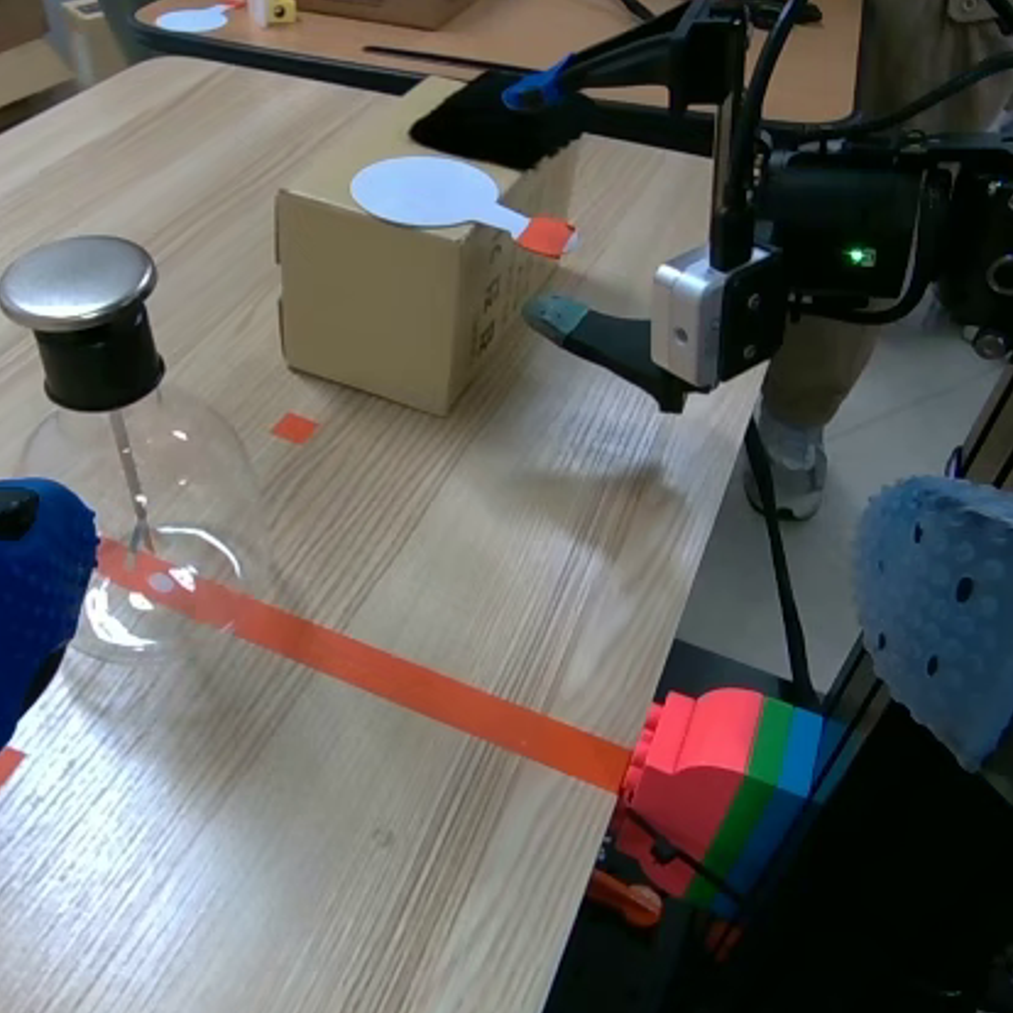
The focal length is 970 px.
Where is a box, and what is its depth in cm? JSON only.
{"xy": [395, 309], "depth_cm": 46.8}
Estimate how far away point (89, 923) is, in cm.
30.7
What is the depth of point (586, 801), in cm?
34.2
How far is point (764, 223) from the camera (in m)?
0.37
